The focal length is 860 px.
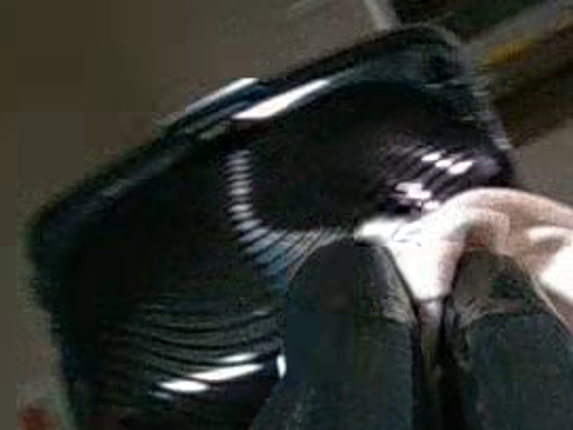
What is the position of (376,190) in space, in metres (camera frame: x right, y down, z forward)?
(0.087, -0.024, 0.820)

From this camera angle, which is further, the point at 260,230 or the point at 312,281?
the point at 260,230

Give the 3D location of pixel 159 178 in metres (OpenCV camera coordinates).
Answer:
(-0.139, -0.041, 0.954)

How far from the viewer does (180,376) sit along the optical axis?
0.899 m

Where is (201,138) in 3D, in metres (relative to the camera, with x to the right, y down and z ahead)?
(-0.091, -0.084, 0.928)

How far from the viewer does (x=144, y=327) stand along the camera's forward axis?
0.927m

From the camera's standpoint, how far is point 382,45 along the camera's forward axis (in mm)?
853

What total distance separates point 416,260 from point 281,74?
2.706 feet

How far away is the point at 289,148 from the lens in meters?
0.889

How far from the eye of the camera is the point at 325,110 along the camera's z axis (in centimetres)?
87.3

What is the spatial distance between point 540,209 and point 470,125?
2.364 ft

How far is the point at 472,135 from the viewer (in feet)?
2.623

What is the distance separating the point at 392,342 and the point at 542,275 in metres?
0.032

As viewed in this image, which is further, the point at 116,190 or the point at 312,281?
the point at 116,190

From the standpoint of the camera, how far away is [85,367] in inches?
37.34

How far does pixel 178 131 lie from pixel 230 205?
0.338 feet

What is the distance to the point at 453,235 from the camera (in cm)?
9.3

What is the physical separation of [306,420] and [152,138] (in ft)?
2.976

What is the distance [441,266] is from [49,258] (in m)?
0.952

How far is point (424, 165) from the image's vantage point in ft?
2.647
